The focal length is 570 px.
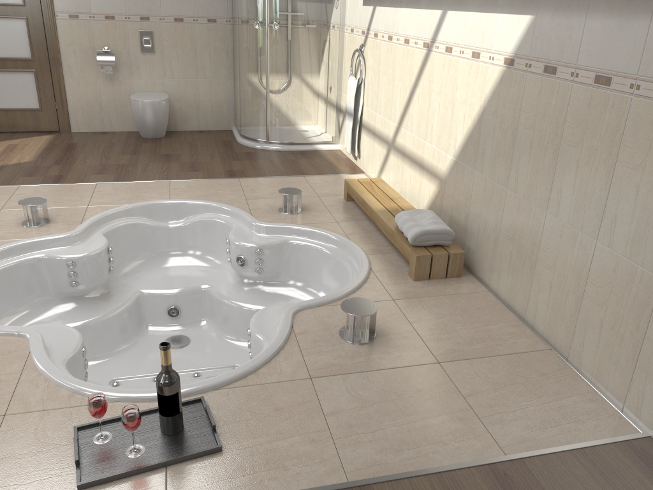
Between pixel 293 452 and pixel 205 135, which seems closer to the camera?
pixel 293 452

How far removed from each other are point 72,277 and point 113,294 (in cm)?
33

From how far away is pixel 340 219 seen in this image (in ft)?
11.6

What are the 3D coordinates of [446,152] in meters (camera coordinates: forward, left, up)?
(3.11, -0.66, 0.51)

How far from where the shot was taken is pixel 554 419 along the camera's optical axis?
188cm

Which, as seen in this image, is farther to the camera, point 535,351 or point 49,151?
point 49,151

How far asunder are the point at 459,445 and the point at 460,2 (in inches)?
85.2

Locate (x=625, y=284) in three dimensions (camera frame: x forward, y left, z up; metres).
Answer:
(1.89, -1.00, -0.13)

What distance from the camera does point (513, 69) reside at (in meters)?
2.45

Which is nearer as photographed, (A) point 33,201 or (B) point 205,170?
(A) point 33,201

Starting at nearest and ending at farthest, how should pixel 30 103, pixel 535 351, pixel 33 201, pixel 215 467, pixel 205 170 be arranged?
pixel 215 467
pixel 535 351
pixel 33 201
pixel 205 170
pixel 30 103

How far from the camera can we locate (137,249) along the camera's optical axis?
362 centimetres

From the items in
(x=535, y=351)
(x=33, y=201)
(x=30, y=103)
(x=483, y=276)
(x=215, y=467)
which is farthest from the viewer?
(x=30, y=103)

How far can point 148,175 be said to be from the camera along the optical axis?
13.9ft

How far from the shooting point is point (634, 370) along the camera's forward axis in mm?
1874

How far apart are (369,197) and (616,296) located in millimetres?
1805

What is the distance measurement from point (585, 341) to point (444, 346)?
52 centimetres

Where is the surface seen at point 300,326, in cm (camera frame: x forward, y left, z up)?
(235, 11, -34)

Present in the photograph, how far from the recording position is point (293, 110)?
499cm

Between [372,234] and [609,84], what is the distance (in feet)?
5.41

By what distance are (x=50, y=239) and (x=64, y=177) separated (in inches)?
48.6

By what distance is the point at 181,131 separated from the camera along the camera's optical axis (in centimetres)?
563

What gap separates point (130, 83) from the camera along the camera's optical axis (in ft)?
17.7
